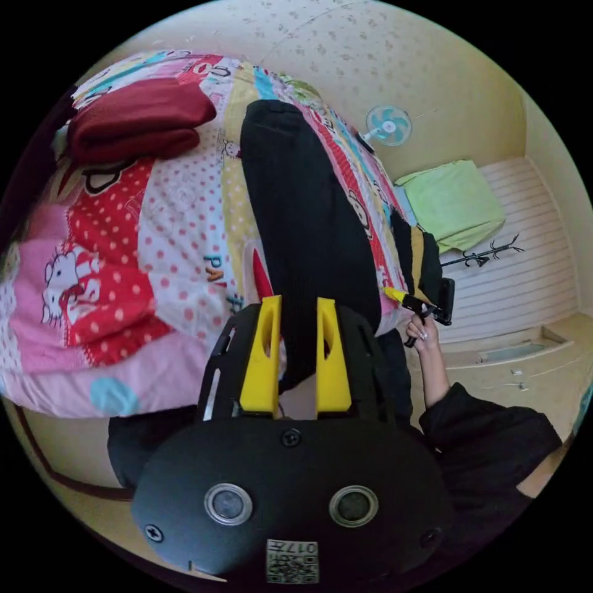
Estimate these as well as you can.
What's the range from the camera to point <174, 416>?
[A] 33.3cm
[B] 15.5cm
B
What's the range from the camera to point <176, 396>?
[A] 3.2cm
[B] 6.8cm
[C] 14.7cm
C
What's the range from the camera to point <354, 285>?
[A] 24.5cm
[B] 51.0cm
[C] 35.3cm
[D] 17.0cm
C
